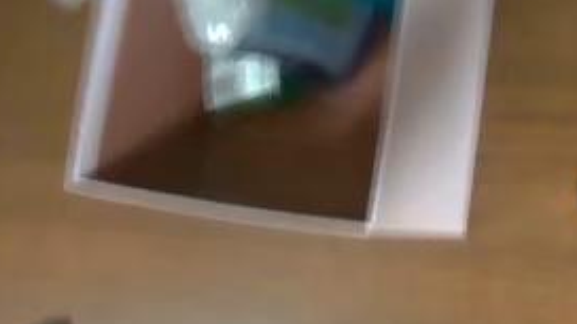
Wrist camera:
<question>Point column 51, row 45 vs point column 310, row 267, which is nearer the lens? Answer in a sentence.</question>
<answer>Of point column 51, row 45 and point column 310, row 267, the one in front from the camera's view is point column 310, row 267.</answer>
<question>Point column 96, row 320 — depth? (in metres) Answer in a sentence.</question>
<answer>Point column 96, row 320 has a depth from the camera of 0.516 m.</answer>
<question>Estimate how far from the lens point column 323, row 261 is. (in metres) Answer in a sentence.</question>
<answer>The distance between the lens and point column 323, row 261 is 0.402 m.</answer>
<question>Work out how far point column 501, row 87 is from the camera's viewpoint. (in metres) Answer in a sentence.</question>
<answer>Seen from the camera, point column 501, row 87 lies at a depth of 0.343 m.</answer>
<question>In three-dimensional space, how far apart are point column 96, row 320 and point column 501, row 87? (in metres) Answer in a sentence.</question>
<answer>Measured point to point, point column 96, row 320 and point column 501, row 87 are 0.329 m apart.</answer>
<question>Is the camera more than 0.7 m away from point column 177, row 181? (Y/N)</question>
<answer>N</answer>
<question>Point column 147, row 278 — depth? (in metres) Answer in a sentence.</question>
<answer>The range from the camera to point column 147, row 278 is 0.490 m.</answer>
